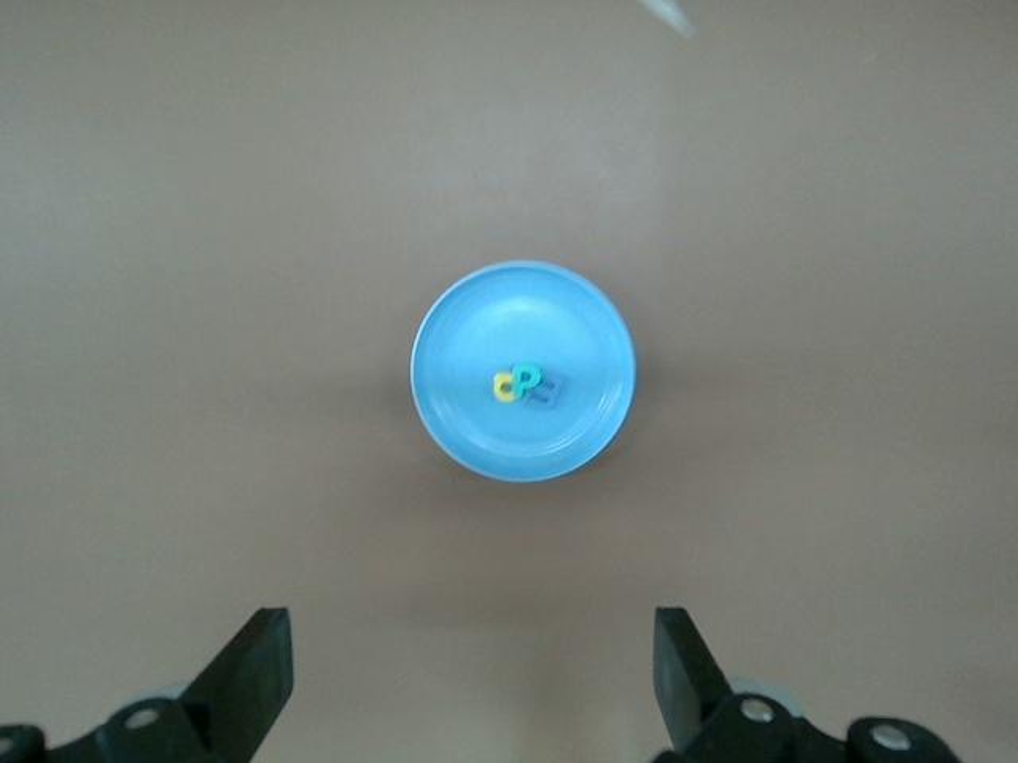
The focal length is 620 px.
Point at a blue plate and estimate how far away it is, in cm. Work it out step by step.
Location: (520, 361)
Opposite edges: (411, 371), (633, 371)
Apparent size = 633 − 411 = 222 px
True size ≈ 19.6 cm
Distance = focal length × true size ÷ apparent size = 620 × 19.6 ÷ 222 = 54.7 cm
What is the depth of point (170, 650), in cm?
64.1
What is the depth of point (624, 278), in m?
0.548
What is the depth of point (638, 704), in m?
0.637
